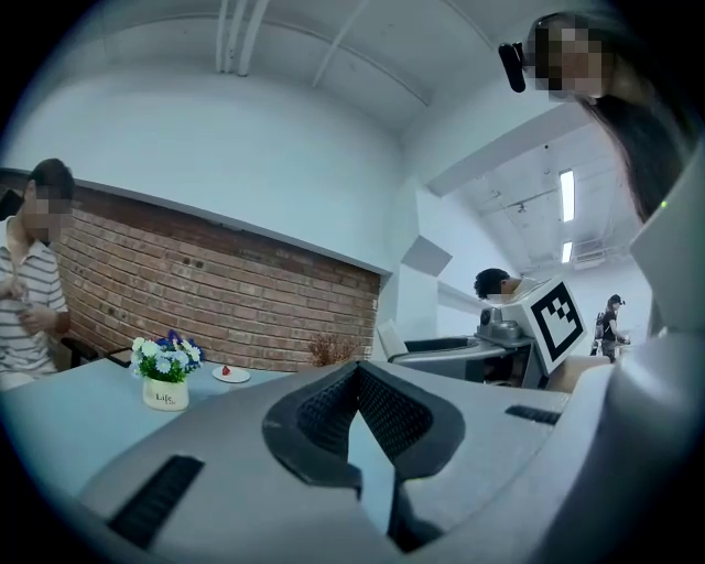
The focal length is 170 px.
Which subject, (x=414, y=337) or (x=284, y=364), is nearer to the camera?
(x=284, y=364)

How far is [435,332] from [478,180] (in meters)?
2.329

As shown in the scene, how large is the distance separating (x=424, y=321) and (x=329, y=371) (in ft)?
3.677

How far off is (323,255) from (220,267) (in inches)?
22.30

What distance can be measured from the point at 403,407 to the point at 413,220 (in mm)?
1116

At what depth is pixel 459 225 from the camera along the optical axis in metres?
1.845

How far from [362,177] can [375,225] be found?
39.5 cm

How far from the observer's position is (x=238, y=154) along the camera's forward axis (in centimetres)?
67.6

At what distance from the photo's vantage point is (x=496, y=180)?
1.736m

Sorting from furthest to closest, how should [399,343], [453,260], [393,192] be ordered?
[453,260], [393,192], [399,343]

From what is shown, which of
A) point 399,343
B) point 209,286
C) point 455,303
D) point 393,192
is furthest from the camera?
point 455,303

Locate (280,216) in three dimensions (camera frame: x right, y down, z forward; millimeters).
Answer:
(-367, -323, 762)

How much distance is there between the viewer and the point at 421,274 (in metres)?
1.132

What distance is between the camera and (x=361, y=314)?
3.497 ft

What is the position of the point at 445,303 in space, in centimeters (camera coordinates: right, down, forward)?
(95.3, 23.4, 159.4)

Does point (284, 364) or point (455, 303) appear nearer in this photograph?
point (284, 364)

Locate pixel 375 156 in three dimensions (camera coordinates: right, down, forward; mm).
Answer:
(183, -1073, 1237)

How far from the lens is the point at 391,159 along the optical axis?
1.362 meters

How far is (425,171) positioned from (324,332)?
1439mm

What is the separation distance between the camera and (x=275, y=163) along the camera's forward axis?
0.785 metres

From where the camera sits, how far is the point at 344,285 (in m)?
1.036

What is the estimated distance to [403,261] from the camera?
1058 mm

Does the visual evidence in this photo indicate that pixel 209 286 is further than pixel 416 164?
No
